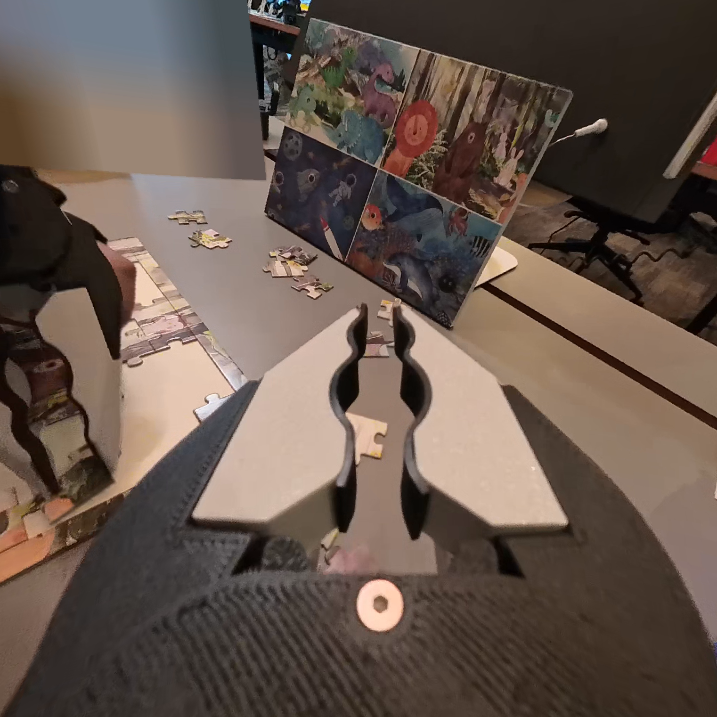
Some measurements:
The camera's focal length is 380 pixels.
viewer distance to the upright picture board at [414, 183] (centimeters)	37.5
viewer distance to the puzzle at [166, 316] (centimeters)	33.9
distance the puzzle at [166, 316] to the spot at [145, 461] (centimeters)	14.3
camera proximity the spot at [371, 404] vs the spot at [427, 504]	spot at [427, 504]
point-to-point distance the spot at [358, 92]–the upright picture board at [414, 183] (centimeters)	12.0
